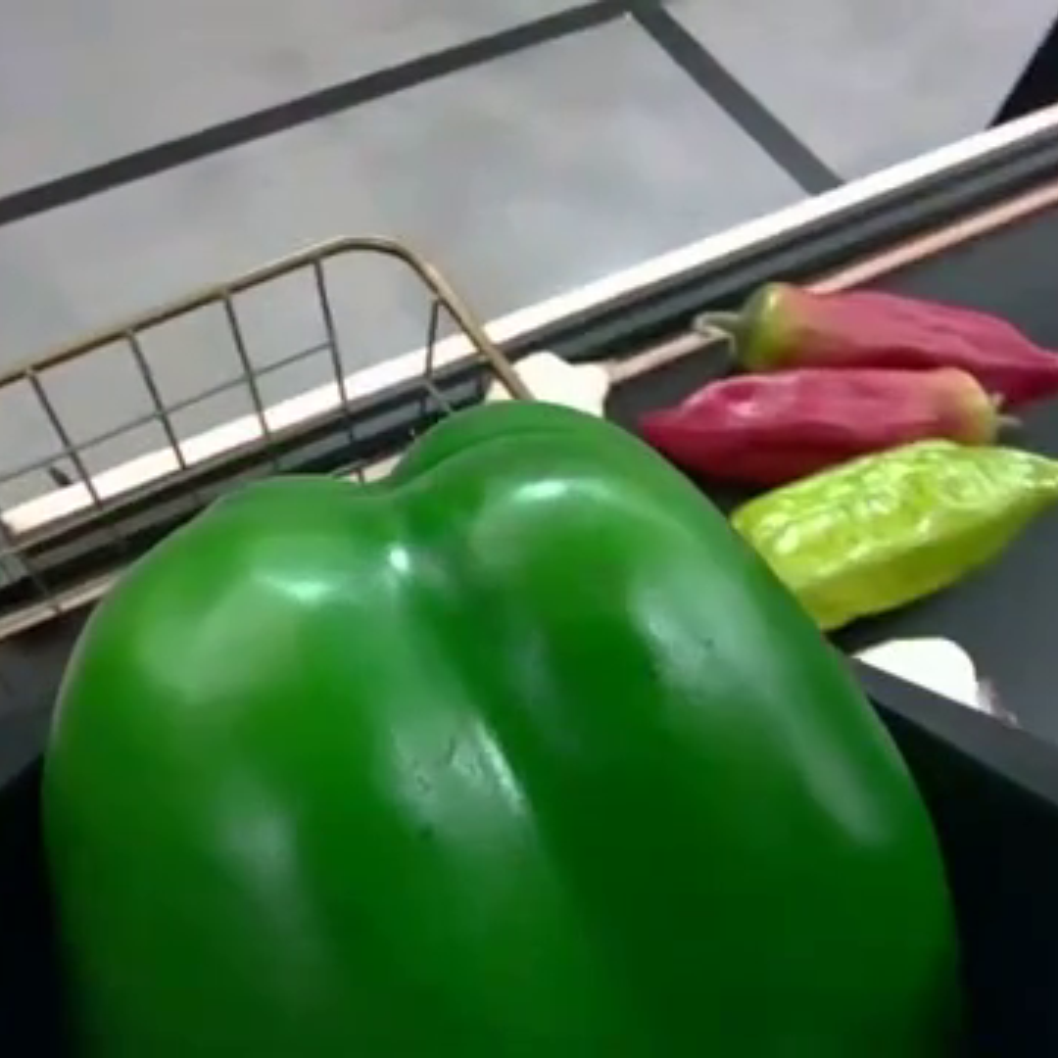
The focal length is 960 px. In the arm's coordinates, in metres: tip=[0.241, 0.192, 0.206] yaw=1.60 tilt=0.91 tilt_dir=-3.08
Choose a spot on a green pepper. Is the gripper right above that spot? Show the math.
Green pepper: at (495, 747)
Where the gripper would land: (485, 704)
Error right in the picture ≈ -0.002 m
Error up in the picture ≈ -0.019 m
Picture right, in the arm's axes = (cos(yaw), sin(yaw)) = (cos(1.60), sin(1.60)) = (-0.029, 1.000)
Picture up, in the arm's axes = (-sin(yaw), cos(yaw)) = (-1.000, -0.029)
Move = error right × picture right + error up × picture up = -0.002 × (-0.029, 1.000) + (-0.019) × (-1.000, -0.029) = (0.019, -0.001) m
Target = tip + move = (0.241, 0.192) + (0.019, -0.001) = (0.260, 0.191) m
Distance to move = √(0.019² + (-0.001)²) = 0.019 m
Lined up (within 0.02 m)? 0.019 < 0.02, so yes
